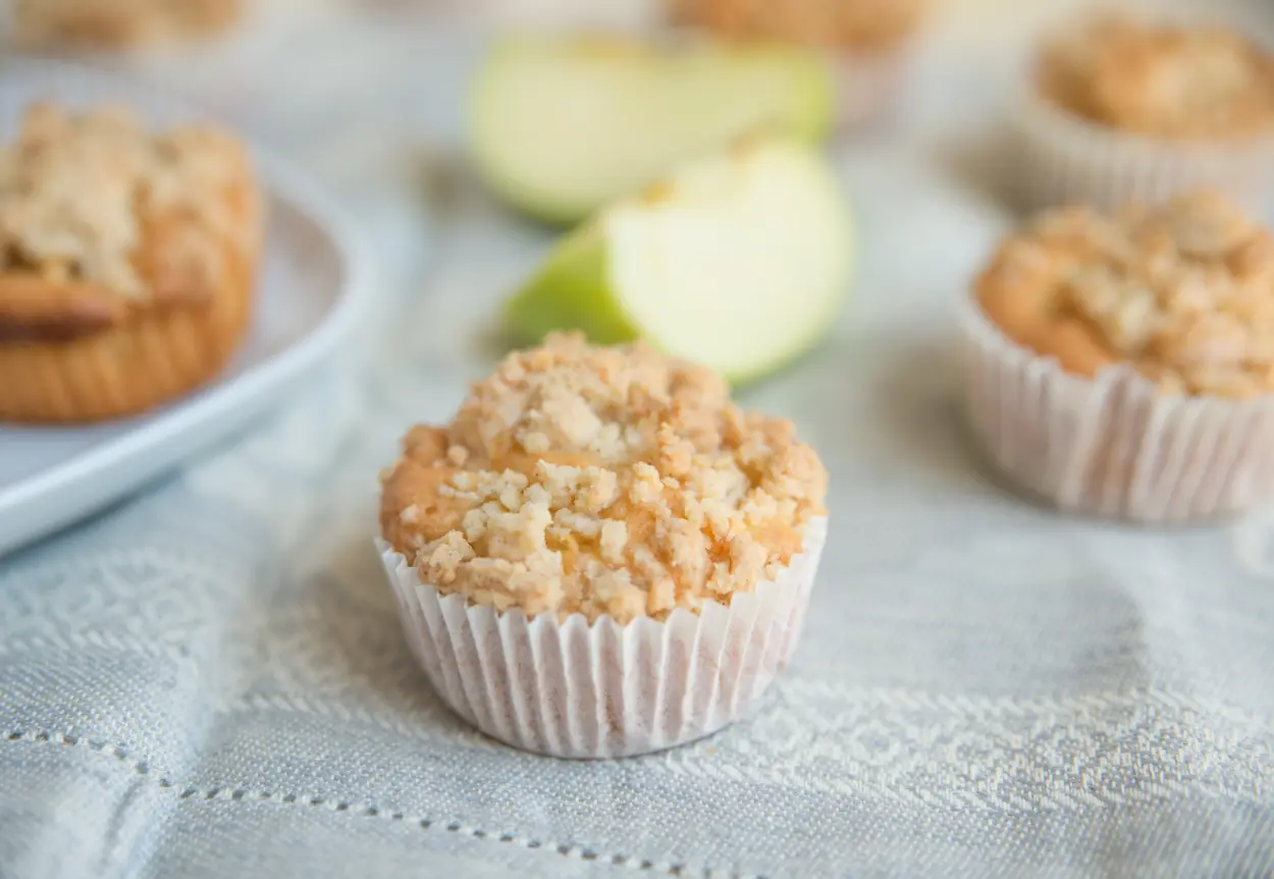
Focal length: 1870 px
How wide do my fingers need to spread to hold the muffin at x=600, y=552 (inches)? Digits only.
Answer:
2.5
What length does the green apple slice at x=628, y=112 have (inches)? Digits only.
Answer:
3.3
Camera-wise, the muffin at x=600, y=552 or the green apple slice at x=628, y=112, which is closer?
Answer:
muffin
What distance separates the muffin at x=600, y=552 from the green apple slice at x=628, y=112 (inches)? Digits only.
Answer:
7.7
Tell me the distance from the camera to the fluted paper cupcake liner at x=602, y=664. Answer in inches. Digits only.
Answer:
10.3
